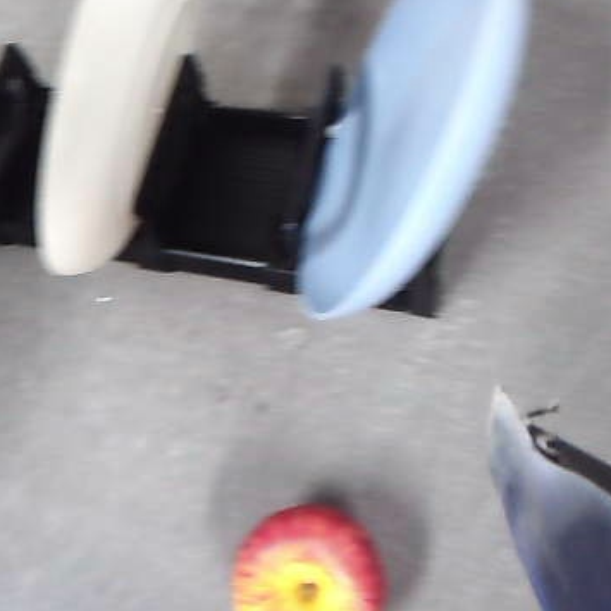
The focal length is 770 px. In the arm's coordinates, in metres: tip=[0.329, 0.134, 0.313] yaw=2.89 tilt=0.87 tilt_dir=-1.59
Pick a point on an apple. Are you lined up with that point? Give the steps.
Apple: pixel (308, 567)
Where the gripper would land if lowered straight down: (364, 577)
Gap right in the picture ≈ -0.024 m
Gap up in the picture ≈ 0.004 m
Picture right, in the arm's axes = (cos(yaw), sin(yaw)) = (cos(2.89), sin(2.89)) = (-0.969, 0.249)
Picture up, in the arm's axes = (-sin(yaw), cos(yaw)) = (-0.249, -0.969)
Move = gap right * picture right + gap up * picture up = -0.024 * (-0.969, 0.249) + 0.004 * (-0.249, -0.969) = (0.022, -0.010) m
Goal = tip + move = (0.329, 0.134) + (0.022, -0.010) = (0.351, 0.124) m
Length of the move = sqrt(0.022^2 + (-0.010)^2) = 0.024 m
Lined up (within 0.02 m)? 0.024 >= 0.02, so no
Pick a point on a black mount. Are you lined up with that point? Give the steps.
Black mount: pixel (233, 171)
Where the gripper would land if lowered straight down: (364, 577)
Gap right in the picture ≈ -0.069 m
Gap up in the picture ≈ 0.249 m
Picture right, in the arm's axes = (cos(yaw), sin(yaw)) = (cos(2.89), sin(2.89)) = (-0.969, 0.249)
Picture up, in the arm's axes = (-sin(yaw), cos(yaw)) = (-0.249, -0.969)
Move = gap right * picture right + gap up * picture up = -0.069 * (-0.969, 0.249) + 0.249 * (-0.249, -0.969) = (0.005, -0.258) m
Goal = tip + move = (0.329, 0.134) + (0.005, -0.258) = (0.334, -0.124) m
Length of the move = sqrt(0.005^2 + (-0.258)^2) = 0.258 m
Lined up (within 0.02 m)? 0.258 >= 0.02, so no
